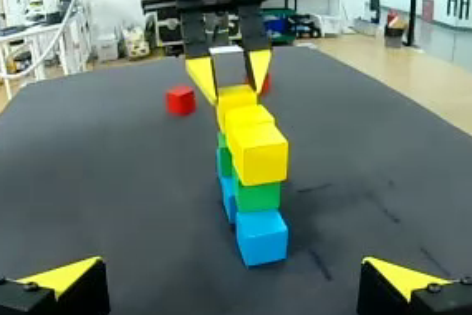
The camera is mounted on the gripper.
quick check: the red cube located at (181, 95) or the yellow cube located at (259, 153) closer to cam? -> The yellow cube, by the look of it.
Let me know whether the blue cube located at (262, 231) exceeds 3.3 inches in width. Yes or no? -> No
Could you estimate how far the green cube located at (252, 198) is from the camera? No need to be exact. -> I'd estimate 10 inches.
